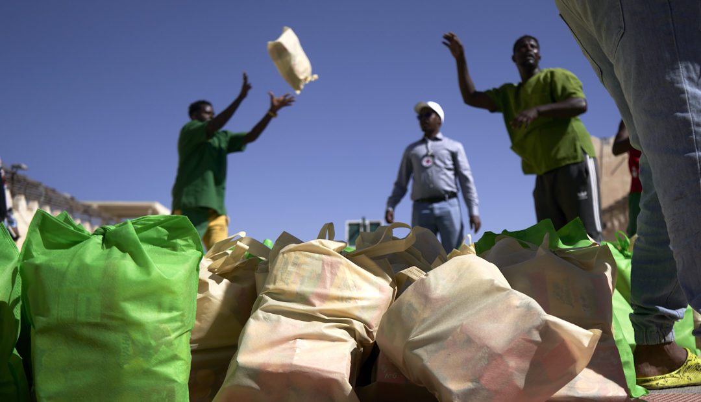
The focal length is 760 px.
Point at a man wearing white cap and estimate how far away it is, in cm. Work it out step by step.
Location: (435, 181)
Opposite edges: (422, 102), (446, 251)
Apparent span = sqrt((446 - 422)^2 + (251 - 102)^2) = 151 px
Real span: about 94.0 cm
Distance = focal length * real span / apparent span = 760 * 94.0 / 151 = 473.1 cm
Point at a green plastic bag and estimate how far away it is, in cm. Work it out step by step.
Location: (539, 233)
Opposite edges: (474, 243), (585, 233)
Apparent span = sqrt((585 - 474)^2 + (243 - 233)^2) = 111 px
Real span: about 33.0 cm
Distance = focal length * real span / apparent span = 760 * 33.0 / 111 = 225.9 cm
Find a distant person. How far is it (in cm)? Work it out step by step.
Location: (544, 133)
Opposite edges: (452, 32), (602, 239)
Apparent span = sqrt((602 - 452)^2 + (239 - 32)^2) = 256 px
Real span: about 115.4 cm
Distance = focal length * real span / apparent span = 760 * 115.4 / 256 = 342.6 cm
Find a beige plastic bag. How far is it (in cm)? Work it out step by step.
Location: (413, 247)
Opposite edges: (357, 237), (447, 256)
Apparent span = sqrt((447 - 357)^2 + (256 - 237)^2) = 92 px
Real span: about 26.9 cm
Distance = focal length * real span / apparent span = 760 * 26.9 / 92 = 222.2 cm
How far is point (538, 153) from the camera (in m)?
3.43
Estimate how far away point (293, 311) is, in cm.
191.5
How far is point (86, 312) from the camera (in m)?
1.76
